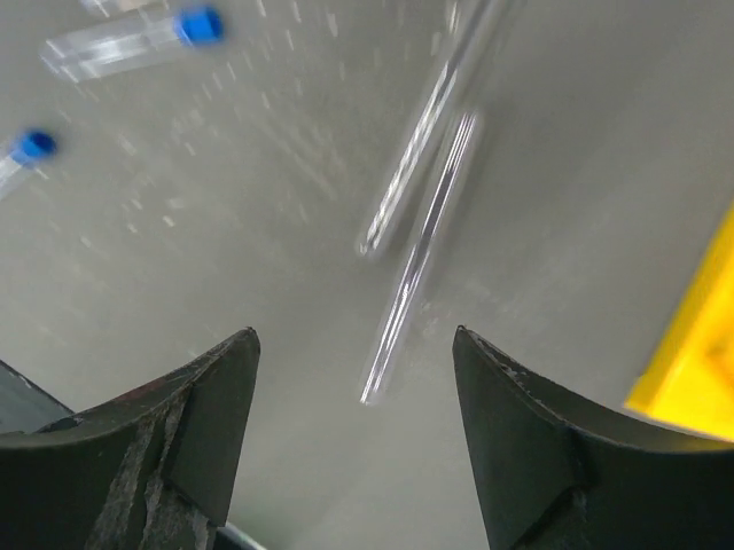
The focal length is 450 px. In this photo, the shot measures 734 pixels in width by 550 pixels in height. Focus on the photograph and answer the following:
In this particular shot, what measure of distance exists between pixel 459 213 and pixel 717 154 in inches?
4.08

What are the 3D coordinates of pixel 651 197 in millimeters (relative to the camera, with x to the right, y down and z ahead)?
(120, -34, 187)

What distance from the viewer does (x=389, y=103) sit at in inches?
7.62

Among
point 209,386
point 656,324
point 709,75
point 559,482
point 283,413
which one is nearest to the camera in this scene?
point 559,482

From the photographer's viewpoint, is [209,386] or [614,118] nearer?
[209,386]

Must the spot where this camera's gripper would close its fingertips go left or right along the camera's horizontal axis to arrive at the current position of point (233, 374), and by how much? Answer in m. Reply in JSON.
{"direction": "left", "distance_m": 0.032}

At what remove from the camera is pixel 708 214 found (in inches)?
7.29

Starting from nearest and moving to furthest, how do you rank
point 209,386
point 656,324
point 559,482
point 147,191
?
point 559,482, point 209,386, point 656,324, point 147,191

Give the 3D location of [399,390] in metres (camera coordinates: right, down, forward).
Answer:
(0.017, 0.059, 0.240)

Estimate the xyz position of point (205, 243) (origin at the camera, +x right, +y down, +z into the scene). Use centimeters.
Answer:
(-8.3, -1.8, 23.2)

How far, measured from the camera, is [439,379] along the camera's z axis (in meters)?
0.233

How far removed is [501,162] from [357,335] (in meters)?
0.109

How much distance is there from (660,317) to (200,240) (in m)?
0.225

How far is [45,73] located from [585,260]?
27.2cm

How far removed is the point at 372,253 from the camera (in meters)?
0.217

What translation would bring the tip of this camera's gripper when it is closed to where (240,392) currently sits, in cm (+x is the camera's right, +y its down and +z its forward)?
(-3.2, 1.2, -2.2)

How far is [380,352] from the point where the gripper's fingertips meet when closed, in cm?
8.8

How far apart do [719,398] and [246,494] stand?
0.866 ft

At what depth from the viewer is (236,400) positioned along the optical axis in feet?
0.404

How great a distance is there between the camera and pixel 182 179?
8.76 inches

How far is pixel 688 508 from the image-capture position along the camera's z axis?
0.154 ft

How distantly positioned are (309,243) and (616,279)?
143 millimetres

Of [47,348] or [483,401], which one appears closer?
[483,401]

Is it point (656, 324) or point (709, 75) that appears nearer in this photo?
point (709, 75)

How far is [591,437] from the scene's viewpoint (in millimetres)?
66

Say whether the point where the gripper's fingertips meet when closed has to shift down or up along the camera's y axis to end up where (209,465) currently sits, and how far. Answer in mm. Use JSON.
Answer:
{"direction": "down", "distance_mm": 23}

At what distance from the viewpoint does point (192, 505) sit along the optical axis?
9.2 cm
